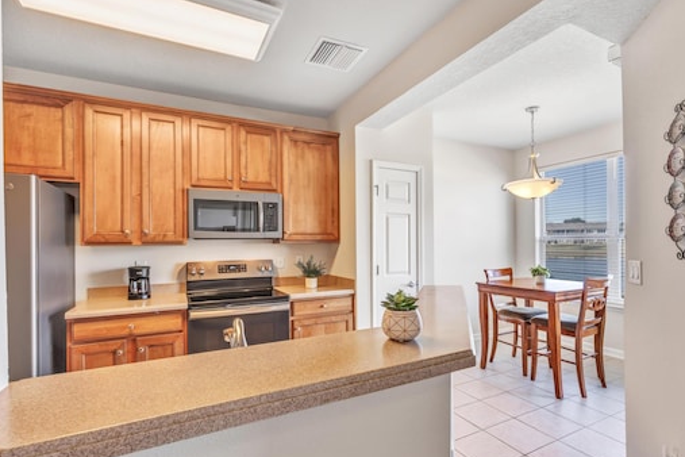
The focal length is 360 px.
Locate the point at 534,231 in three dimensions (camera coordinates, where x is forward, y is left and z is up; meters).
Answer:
(4.90, -2.67, -0.06)

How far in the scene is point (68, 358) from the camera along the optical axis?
229 centimetres

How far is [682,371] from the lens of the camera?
1.35m

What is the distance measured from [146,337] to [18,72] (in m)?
2.10

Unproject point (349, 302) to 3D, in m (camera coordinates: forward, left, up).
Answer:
(3.19, -0.07, -0.67)

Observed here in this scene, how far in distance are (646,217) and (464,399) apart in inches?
79.1

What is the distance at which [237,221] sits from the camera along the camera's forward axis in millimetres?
3108

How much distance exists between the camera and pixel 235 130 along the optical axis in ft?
10.3

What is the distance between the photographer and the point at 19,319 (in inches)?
76.8

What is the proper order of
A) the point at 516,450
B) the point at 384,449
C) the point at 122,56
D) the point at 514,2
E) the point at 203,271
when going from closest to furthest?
the point at 384,449 < the point at 514,2 < the point at 516,450 < the point at 122,56 < the point at 203,271

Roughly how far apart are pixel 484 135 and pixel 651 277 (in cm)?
328

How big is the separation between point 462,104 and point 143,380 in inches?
139

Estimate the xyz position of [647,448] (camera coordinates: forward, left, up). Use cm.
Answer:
(158, -143, -103)

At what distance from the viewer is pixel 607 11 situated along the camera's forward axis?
1.56 metres

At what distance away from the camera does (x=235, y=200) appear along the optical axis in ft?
10.1

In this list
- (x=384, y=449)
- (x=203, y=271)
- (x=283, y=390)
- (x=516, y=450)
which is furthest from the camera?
(x=203, y=271)

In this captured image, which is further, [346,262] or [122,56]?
[346,262]

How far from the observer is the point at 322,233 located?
3.47 meters

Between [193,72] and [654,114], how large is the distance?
2841 mm

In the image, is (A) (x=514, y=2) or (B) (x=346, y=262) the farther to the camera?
(B) (x=346, y=262)

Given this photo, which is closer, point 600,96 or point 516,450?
point 516,450

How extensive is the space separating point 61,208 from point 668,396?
3.45 metres

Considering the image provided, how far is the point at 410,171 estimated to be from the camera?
3.48 metres
